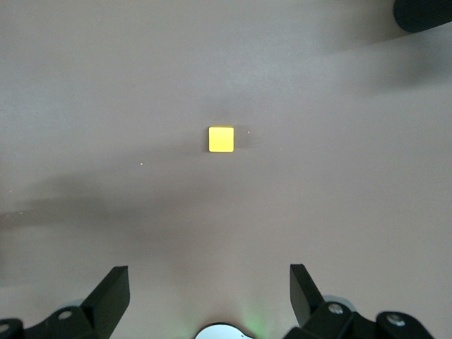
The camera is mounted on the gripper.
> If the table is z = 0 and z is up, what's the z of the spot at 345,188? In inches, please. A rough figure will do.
Its height is 0 in.
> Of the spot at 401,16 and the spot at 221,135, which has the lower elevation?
The spot at 401,16 is lower.
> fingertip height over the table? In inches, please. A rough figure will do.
The drop is 18 in.
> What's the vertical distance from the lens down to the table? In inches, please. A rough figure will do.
The camera is at 23 in.
